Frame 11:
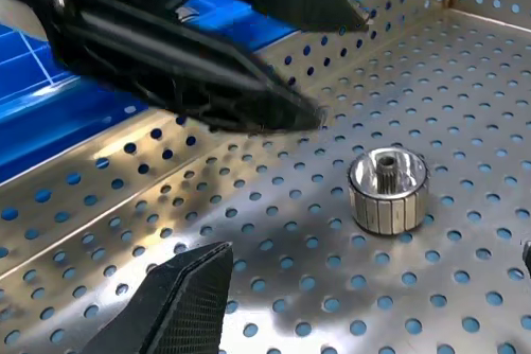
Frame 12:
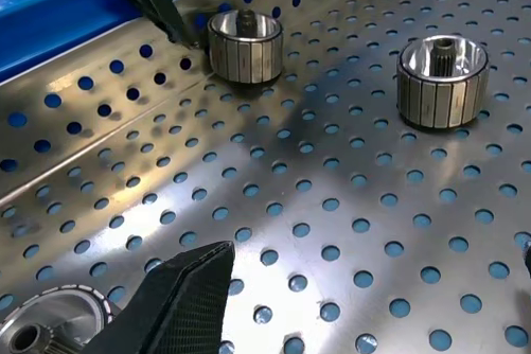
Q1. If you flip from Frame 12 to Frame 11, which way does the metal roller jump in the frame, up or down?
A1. Down

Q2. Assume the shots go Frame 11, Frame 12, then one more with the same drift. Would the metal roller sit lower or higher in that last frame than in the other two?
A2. Higher

